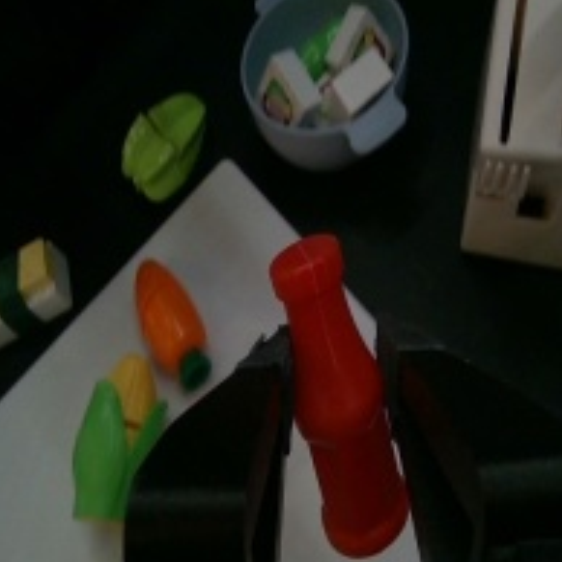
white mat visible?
yes
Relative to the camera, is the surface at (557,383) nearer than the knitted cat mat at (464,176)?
not visible
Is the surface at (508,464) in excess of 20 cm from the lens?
no
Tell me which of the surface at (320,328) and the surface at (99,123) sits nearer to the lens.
surface at (320,328)
